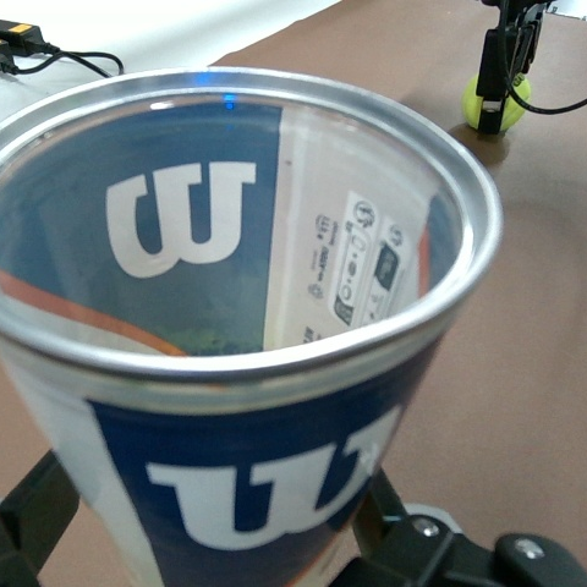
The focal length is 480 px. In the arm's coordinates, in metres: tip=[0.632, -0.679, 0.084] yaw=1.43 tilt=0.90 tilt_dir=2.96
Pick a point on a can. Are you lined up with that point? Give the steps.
Can: at (214, 319)
Going straight down, the gripper lands at: (216, 555)
Offset right in the image ≈ 0.001 m
Offset up in the image ≈ 0.027 m
Image right, in the arm's axes = (cos(yaw), sin(yaw)) = (cos(1.43), sin(1.43)) = (0.140, 0.990)
Image up, in the arm's axes = (-sin(yaw), cos(yaw)) = (-0.990, 0.140)
Move = offset right × image right + offset up × image up = 0.001 × (0.140, 0.990) + 0.027 × (-0.990, 0.140) = (-0.027, 0.005) m
Target = tip + move = (0.632, -0.679) + (-0.027, 0.005) = (0.605, -0.674) m
Length of the move = √((-0.027)² + 0.005²) = 0.027 m
Lined up (within 0.02 m)? 0.027 ≥ 0.02, so no
